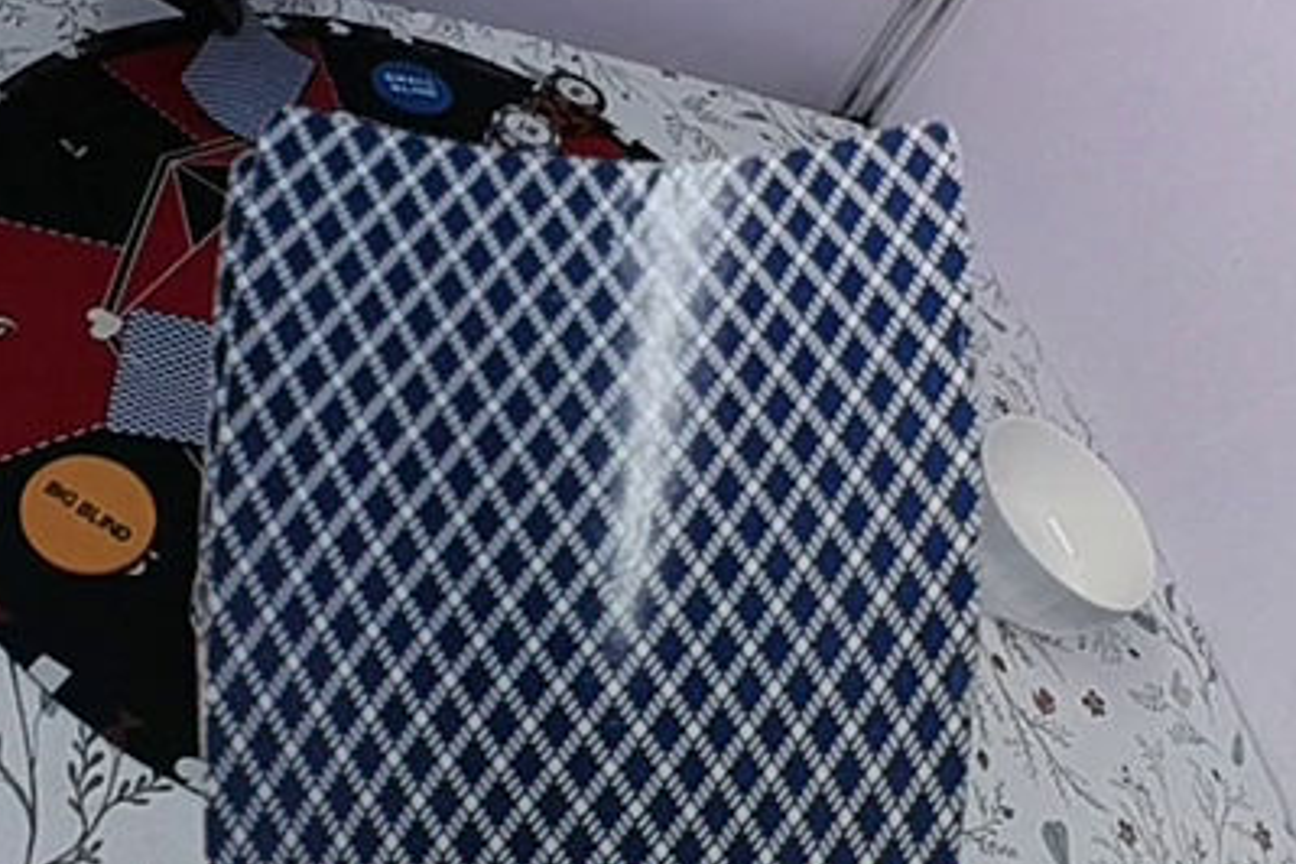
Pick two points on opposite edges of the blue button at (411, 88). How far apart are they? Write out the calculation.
Physical size ≈ 4.8 cm
Edges: (374, 70), (447, 106)
Size in pixels = sqrt((447 - 374)^2 + (106 - 70)^2) = 81 px
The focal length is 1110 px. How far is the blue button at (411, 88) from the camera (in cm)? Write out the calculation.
Distance = focal length * physical size / size in pixels = 1110 * 4.8 / 81 = 65.8 cm
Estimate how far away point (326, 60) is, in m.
0.609
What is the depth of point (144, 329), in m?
0.425
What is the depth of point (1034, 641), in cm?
51.7
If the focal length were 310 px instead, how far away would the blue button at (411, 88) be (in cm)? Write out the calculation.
Distance = focal length * physical size / size in pixels = 310 * 4.8 / 81 = 18.4 cm
